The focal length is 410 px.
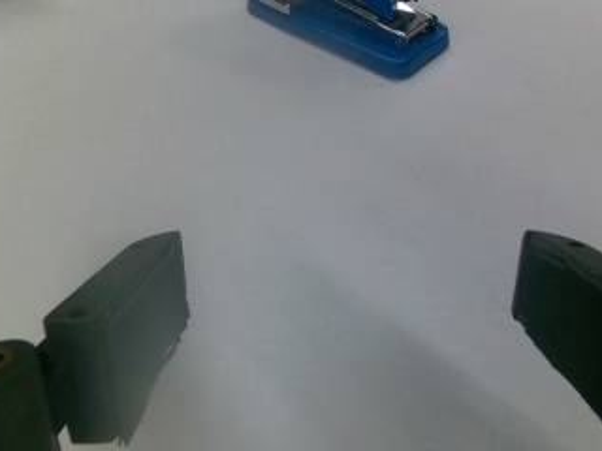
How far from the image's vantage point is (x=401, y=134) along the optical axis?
0.646 feet

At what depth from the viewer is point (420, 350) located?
13.9 cm

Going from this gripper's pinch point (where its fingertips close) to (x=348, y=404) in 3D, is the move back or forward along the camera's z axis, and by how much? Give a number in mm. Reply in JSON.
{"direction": "forward", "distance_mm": 20}

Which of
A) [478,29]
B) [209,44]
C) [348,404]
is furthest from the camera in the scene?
[209,44]

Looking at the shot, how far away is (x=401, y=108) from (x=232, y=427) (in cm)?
16.3

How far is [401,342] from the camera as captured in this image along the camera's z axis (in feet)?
0.463

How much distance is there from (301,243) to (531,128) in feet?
0.403

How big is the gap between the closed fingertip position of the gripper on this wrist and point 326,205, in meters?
0.067

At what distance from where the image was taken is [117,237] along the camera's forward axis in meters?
0.180

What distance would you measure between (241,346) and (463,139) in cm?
13.6

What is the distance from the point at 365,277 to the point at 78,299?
10.8 centimetres

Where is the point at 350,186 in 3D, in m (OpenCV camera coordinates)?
(0.022, -0.017, 0.182)

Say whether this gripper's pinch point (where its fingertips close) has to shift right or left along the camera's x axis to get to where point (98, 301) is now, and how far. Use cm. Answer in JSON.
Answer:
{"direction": "left", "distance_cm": 4.5}

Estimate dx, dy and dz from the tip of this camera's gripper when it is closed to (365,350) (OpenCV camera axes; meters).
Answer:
(0.011, 0.037, 0.029)

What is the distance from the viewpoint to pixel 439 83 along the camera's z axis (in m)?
0.214

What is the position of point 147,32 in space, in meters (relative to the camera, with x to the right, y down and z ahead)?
(-0.102, -0.129, 0.274)

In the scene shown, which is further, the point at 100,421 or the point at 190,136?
the point at 190,136

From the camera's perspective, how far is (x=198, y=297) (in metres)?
0.160

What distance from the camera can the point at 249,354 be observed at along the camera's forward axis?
0.145m

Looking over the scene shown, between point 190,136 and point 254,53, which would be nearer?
point 190,136

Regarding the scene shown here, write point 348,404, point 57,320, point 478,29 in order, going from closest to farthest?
point 57,320 < point 348,404 < point 478,29

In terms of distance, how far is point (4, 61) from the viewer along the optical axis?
27.2cm

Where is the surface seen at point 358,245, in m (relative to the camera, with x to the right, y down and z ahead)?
(0.023, 0.008, 0.165)

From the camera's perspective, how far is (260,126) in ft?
0.689

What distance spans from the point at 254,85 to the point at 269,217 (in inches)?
3.63

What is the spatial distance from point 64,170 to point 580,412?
0.237 metres

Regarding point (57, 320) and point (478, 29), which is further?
point (478, 29)
